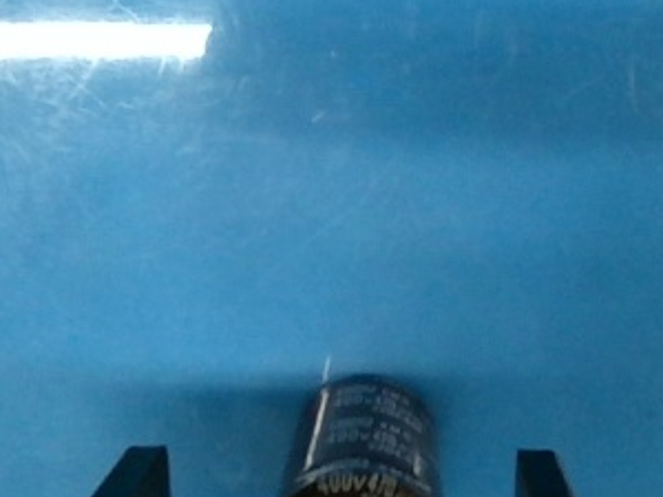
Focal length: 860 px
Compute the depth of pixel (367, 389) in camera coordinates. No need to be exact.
Somewhere near 17 cm.
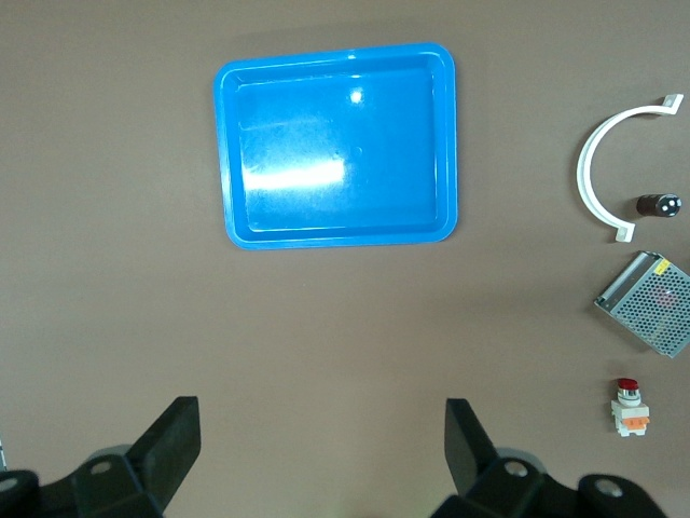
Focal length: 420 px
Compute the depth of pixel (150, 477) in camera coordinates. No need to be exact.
Somewhere near 11 cm.
